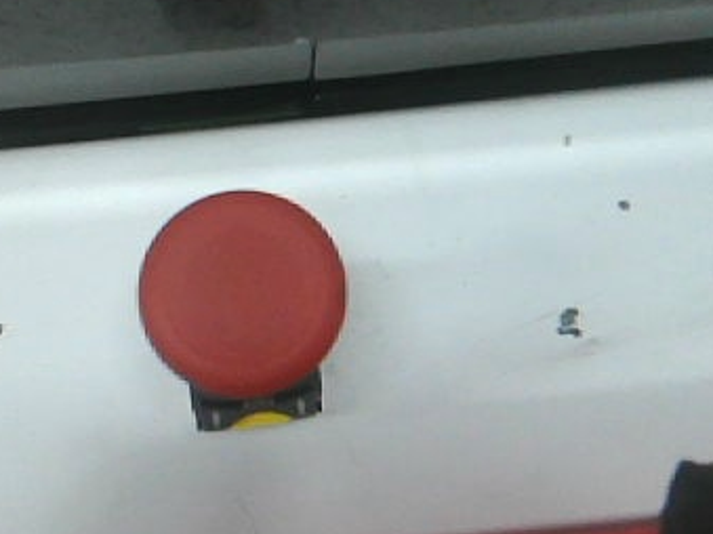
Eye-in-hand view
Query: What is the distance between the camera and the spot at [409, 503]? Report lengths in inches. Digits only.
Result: 9.7
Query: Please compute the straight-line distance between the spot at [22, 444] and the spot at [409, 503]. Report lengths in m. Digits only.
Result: 0.095
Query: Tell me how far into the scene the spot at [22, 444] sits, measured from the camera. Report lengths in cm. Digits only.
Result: 24.6
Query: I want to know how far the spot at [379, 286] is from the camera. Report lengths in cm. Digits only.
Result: 26.5
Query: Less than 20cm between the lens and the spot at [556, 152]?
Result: No
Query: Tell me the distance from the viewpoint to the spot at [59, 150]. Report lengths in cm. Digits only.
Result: 27.3
